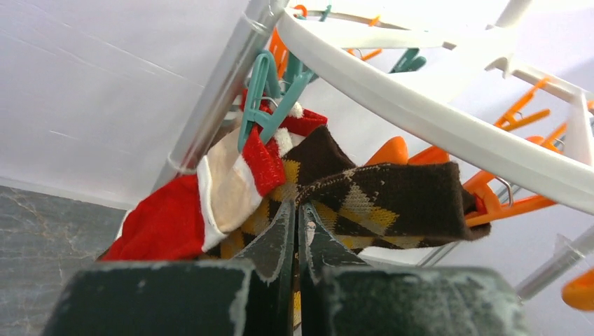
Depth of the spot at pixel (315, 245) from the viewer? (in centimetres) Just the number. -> 8.9
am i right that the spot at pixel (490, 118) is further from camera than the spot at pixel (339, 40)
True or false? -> True.
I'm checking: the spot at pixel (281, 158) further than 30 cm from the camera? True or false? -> False.
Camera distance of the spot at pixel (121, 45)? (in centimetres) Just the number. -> 38.5
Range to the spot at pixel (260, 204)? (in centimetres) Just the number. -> 16.5
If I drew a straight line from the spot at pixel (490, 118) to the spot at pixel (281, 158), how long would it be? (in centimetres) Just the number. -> 66.6
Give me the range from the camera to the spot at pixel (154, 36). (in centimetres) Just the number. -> 39.1
